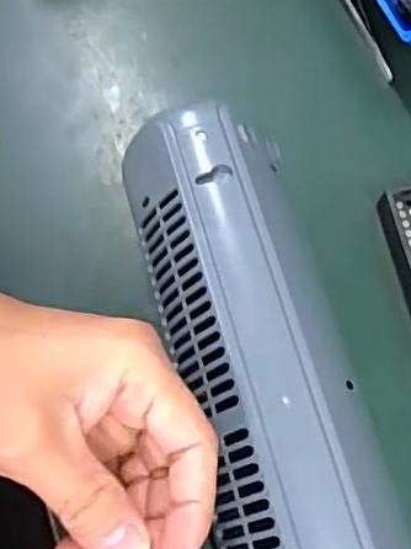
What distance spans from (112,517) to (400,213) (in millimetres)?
231

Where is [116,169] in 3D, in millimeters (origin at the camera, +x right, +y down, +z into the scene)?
(-55, -65, 449)

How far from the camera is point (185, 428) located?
0.969 ft

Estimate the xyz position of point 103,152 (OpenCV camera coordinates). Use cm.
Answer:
(-6.2, -7.6, 44.9)

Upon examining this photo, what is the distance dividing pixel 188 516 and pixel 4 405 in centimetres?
8.1

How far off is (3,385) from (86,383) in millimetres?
31

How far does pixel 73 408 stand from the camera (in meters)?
0.291

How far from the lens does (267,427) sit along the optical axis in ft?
1.044

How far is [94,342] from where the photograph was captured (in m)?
0.292

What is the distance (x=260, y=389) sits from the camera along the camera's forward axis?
1.054 ft

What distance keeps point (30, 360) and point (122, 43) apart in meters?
0.293

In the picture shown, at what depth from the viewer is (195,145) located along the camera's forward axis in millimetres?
360

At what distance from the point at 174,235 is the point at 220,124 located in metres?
0.062

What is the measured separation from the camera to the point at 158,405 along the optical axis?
0.295 metres

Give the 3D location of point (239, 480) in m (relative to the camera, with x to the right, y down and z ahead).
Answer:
(0.015, 0.088, 0.327)

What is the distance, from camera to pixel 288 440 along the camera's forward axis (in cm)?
31.7

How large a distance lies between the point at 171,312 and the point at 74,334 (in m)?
0.077

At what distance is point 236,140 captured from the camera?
1.194 ft
